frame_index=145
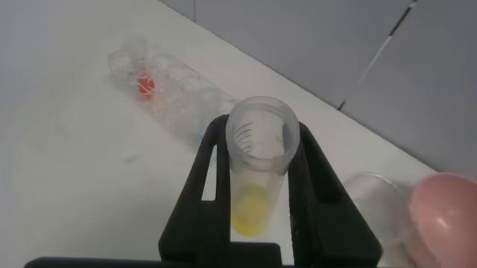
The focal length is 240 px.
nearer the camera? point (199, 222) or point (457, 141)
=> Pretty sure it's point (199, 222).
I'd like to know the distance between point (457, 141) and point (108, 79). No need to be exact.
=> 613 mm or so.
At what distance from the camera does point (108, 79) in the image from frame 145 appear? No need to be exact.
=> 471 mm or so.
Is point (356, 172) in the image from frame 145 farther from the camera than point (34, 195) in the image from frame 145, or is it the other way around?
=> Point (356, 172) in the image from frame 145, I'd say.
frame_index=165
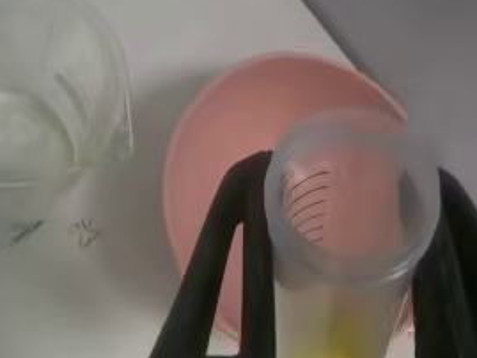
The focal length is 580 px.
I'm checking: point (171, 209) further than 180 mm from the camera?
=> yes
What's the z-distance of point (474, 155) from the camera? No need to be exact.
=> The camera is 366 mm from point (474, 155).
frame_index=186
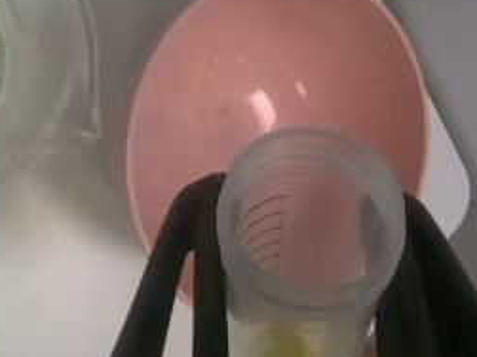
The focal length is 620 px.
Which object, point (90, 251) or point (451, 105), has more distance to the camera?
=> My answer is point (451, 105).
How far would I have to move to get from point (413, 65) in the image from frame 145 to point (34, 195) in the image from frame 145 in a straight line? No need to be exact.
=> The distance is about 567 mm.
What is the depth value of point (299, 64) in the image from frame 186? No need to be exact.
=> 301 mm or so.
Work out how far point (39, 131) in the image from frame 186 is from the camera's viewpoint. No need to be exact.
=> It's roughly 273 mm from the lens.
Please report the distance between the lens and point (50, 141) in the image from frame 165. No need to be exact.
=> It's about 302 mm away.
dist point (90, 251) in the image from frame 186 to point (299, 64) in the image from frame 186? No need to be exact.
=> About 134 mm, straight-line.
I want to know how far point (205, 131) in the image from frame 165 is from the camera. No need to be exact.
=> It's about 285 mm away.
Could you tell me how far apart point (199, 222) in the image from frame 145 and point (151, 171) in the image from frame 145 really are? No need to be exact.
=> It comes to 319 mm.
